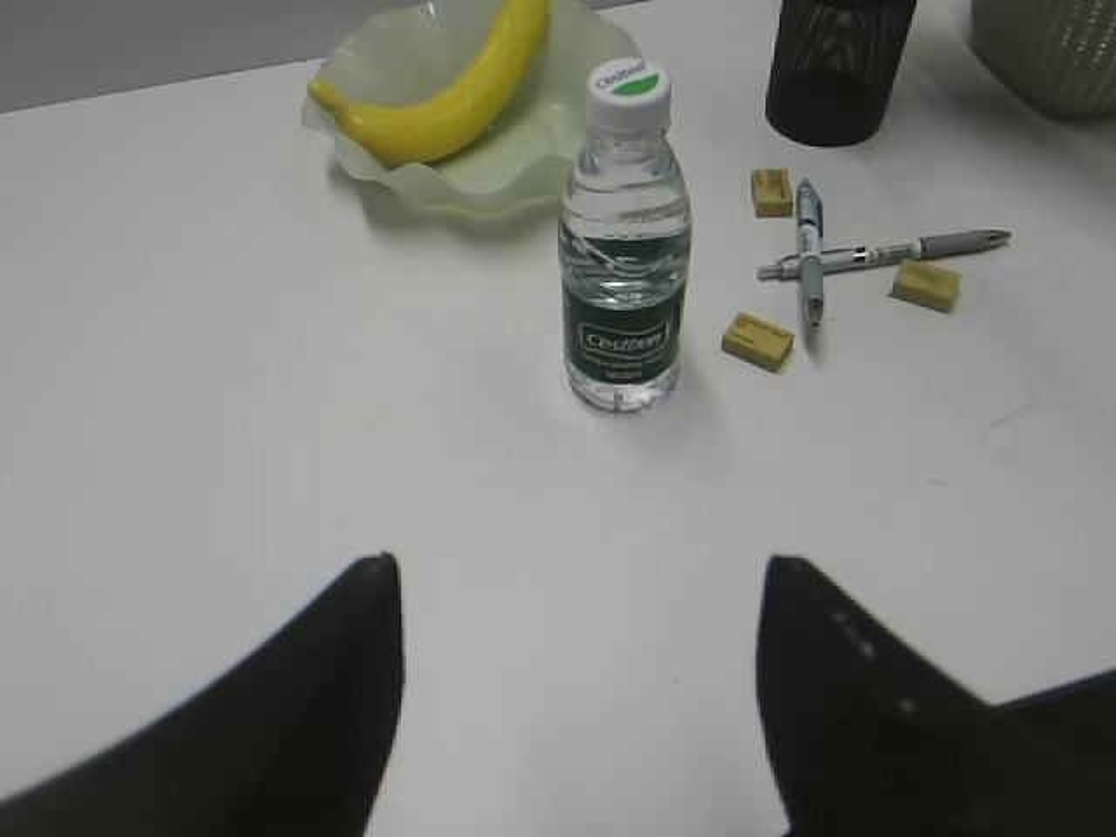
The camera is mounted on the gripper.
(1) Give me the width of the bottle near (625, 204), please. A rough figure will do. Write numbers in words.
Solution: two inches
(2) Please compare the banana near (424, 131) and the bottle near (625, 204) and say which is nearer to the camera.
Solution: the bottle
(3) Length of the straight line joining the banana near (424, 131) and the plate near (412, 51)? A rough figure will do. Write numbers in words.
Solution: four inches
